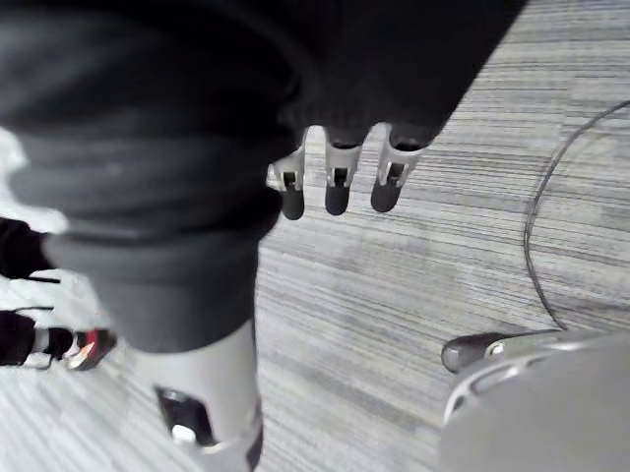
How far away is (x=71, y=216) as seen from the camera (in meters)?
0.05

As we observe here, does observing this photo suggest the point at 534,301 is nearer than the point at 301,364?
Yes

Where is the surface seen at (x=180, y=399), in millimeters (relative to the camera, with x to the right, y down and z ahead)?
(-29, 35, 69)

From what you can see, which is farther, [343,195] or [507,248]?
[507,248]

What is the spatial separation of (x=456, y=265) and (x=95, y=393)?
1.03 metres

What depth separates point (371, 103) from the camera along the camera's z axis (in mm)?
75

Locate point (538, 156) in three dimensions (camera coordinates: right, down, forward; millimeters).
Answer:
(367, -146, 471)

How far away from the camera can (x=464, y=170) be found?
516 mm

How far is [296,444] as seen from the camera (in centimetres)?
58.2

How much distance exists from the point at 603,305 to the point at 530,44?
438mm

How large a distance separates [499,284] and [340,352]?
299 mm

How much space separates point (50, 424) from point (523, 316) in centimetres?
137.3

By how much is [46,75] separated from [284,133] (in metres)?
0.04

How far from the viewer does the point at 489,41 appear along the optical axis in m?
0.06

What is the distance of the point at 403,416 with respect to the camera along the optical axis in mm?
512

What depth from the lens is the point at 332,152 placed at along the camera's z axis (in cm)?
14.9

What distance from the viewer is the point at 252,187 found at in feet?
0.20

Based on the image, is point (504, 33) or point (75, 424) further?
point (75, 424)

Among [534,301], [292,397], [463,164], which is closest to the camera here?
[534,301]

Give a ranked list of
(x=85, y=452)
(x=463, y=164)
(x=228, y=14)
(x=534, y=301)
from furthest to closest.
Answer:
(x=85, y=452), (x=463, y=164), (x=534, y=301), (x=228, y=14)

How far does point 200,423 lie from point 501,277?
529mm

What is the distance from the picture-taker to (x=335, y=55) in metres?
0.06

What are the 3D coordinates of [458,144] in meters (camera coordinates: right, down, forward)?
(0.266, -0.185, 0.525)
